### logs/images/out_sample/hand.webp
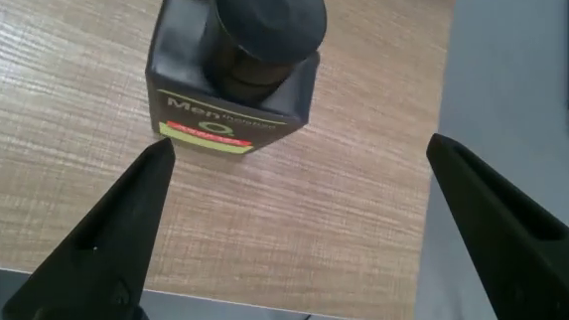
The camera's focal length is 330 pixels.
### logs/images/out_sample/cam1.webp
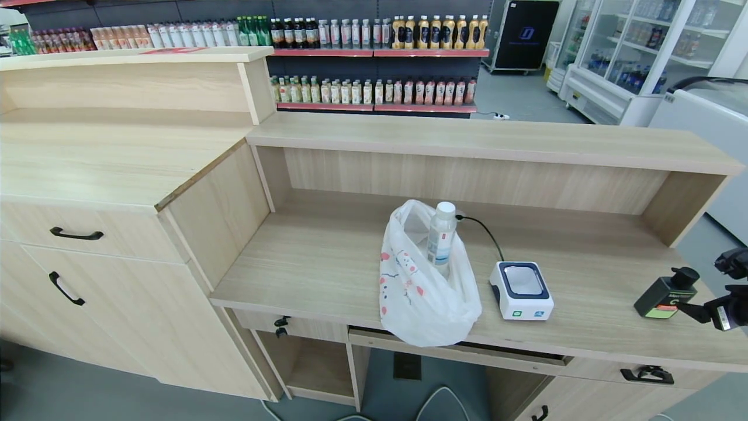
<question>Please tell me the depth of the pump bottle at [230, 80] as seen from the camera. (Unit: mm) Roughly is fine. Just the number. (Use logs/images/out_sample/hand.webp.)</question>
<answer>92</answer>
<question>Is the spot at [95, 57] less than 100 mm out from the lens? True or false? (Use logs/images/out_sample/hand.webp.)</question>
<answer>False</answer>
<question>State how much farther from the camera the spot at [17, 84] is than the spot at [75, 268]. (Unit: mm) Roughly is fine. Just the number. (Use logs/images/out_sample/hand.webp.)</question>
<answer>99</answer>
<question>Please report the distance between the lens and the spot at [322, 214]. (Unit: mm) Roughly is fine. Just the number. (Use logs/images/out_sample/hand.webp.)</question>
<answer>227</answer>
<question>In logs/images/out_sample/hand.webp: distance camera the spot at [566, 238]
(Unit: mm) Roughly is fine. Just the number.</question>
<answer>76</answer>
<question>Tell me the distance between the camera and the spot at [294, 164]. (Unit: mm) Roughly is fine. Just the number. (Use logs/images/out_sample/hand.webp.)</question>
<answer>222</answer>
